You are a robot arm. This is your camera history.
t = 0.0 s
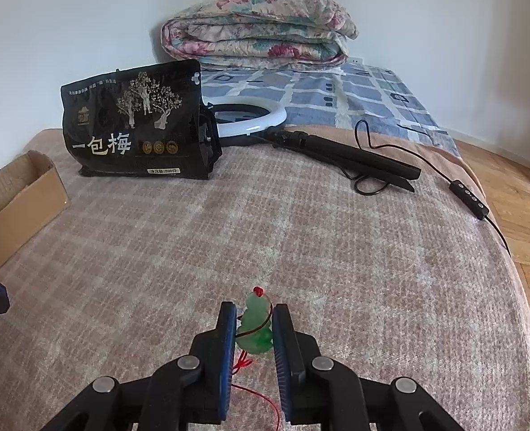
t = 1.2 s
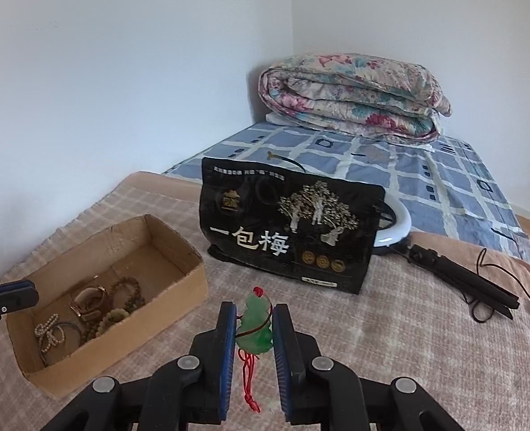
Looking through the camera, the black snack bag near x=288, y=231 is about 13.8 inches away.
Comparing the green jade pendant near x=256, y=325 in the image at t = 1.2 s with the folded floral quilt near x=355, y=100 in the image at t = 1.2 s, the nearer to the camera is the green jade pendant.
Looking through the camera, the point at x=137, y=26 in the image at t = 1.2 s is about 20.2 inches away.
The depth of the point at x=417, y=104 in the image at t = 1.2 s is 32.9 inches.
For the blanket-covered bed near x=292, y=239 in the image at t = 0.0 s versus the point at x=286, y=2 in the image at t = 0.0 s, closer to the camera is the blanket-covered bed near x=292, y=239 in the image at t = 0.0 s.
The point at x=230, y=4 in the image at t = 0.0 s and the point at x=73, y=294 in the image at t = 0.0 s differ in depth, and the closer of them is the point at x=73, y=294 in the image at t = 0.0 s.
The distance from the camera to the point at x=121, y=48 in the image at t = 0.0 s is 30.2 inches.
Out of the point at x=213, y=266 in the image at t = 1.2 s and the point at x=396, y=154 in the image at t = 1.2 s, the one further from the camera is the point at x=396, y=154 in the image at t = 1.2 s.
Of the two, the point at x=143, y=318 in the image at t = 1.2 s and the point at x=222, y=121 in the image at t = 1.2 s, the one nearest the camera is the point at x=143, y=318 in the image at t = 1.2 s.
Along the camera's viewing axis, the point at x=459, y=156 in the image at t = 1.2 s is 36.8 inches out.
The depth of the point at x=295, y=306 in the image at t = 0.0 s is 8.0 inches.
